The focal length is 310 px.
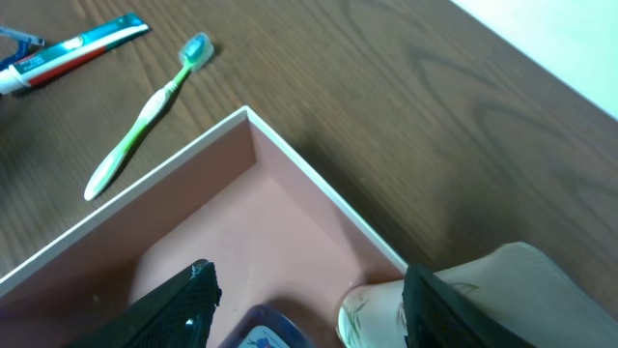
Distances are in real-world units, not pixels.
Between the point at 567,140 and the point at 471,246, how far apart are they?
16.7cm

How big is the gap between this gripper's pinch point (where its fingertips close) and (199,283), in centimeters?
3.1

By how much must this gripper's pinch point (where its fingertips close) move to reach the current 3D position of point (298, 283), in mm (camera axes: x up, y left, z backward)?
(-54, 6, -156)

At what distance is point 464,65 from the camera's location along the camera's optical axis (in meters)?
0.350

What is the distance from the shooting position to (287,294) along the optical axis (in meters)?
0.248

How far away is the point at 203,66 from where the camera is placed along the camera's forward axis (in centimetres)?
32.5

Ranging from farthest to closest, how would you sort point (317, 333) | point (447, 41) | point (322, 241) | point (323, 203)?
point (447, 41) > point (322, 241) > point (317, 333) > point (323, 203)

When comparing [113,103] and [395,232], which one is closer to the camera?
[395,232]

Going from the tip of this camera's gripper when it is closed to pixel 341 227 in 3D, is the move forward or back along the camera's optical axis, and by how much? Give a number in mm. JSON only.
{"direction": "forward", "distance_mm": 119}

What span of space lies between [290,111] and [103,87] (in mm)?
186

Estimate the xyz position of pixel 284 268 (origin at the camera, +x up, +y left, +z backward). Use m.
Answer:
(-0.078, 0.018, -0.255)

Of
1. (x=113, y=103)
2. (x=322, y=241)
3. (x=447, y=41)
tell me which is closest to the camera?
(x=322, y=241)

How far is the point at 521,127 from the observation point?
0.324 m

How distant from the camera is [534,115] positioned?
1.084 feet

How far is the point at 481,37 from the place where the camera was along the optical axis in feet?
1.203

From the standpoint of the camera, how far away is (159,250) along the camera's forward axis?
0.252 metres

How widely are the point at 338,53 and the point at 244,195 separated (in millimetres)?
188

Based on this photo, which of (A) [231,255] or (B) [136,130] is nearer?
(A) [231,255]

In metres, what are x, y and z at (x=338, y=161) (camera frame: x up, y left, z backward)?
(0.010, -0.030, -0.295)

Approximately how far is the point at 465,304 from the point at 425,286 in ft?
0.040

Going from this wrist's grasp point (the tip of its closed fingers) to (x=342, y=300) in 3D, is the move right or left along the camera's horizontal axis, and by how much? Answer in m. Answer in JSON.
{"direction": "right", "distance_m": 0.029}

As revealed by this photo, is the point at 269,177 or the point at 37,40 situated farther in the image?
the point at 37,40

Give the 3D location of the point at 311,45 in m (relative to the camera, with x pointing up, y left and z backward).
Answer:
(0.140, -0.006, -0.345)

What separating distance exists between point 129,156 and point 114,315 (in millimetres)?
133

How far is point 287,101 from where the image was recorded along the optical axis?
0.316m

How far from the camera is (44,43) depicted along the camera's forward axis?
1.045ft

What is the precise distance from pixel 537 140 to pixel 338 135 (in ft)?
0.678
